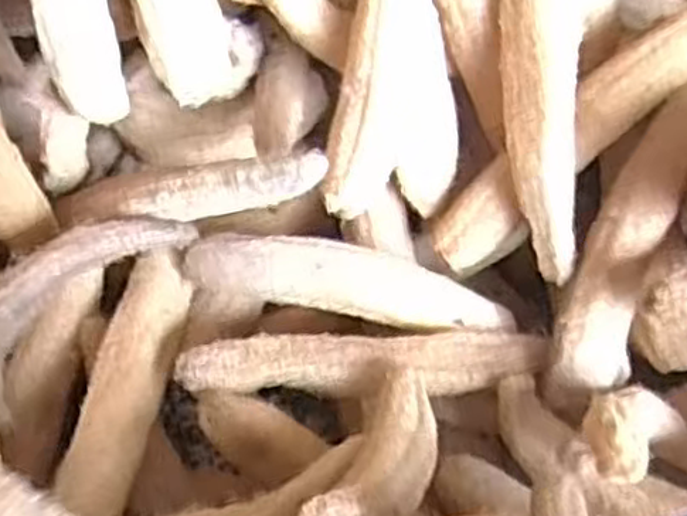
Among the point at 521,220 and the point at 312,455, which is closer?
the point at 312,455

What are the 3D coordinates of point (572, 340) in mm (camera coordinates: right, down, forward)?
(213, 77, 888)

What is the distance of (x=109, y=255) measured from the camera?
34.56 inches

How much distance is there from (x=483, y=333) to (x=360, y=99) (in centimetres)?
25.7

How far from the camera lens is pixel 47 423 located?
88.3 centimetres

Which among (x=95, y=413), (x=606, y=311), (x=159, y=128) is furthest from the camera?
(x=159, y=128)

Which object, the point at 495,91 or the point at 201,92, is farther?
the point at 495,91

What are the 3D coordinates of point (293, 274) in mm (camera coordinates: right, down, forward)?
(-48, 16, 912)

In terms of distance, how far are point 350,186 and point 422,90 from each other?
0.151 meters

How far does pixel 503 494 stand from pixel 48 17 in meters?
0.582

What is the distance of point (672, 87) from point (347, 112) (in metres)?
0.348

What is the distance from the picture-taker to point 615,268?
2.960ft

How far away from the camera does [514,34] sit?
876 millimetres

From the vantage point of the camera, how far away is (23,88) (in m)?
1.082

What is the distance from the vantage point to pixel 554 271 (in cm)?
92.3

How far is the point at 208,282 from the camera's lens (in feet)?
3.069

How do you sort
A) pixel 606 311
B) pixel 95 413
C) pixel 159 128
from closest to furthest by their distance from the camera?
pixel 95 413 → pixel 606 311 → pixel 159 128

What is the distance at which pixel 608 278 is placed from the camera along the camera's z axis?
0.903 metres

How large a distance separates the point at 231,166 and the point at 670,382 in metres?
0.512

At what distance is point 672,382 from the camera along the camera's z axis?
3.288 ft

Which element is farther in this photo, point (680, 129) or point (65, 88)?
point (680, 129)

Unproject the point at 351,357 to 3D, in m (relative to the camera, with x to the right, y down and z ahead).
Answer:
(0.008, 0.091, 0.867)

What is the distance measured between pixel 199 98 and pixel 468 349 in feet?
1.118
